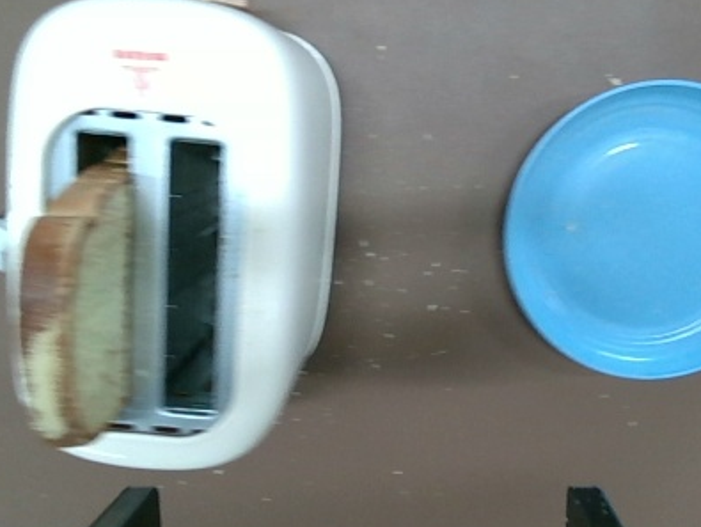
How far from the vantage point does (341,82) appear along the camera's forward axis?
1.482ft

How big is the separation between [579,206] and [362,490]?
259mm

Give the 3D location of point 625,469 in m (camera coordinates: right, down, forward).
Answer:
(0.203, 0.152, 0.495)

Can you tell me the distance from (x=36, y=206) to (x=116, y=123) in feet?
0.167

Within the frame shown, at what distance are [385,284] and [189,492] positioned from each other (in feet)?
0.708

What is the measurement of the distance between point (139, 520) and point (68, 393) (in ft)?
0.444

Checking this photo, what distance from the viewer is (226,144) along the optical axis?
0.306 m

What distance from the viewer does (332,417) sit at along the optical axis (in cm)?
50.3

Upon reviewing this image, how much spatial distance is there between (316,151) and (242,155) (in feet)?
0.230

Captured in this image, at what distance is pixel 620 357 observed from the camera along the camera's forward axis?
0.459 meters

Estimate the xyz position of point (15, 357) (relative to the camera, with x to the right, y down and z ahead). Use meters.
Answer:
(-0.237, 0.066, 0.509)

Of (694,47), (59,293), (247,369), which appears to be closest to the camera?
(59,293)

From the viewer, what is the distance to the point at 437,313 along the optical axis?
1.576ft

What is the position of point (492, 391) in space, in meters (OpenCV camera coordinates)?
(0.102, 0.092, 0.490)

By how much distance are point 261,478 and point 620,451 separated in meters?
0.264

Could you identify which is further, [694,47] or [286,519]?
[286,519]

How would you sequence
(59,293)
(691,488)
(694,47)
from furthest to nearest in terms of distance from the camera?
(691,488), (694,47), (59,293)

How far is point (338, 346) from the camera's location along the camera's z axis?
491mm

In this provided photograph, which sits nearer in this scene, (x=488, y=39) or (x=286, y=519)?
(x=488, y=39)

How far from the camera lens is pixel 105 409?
30.6 cm

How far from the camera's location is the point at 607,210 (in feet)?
1.475

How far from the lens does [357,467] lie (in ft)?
1.674

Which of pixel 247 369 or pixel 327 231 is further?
pixel 327 231
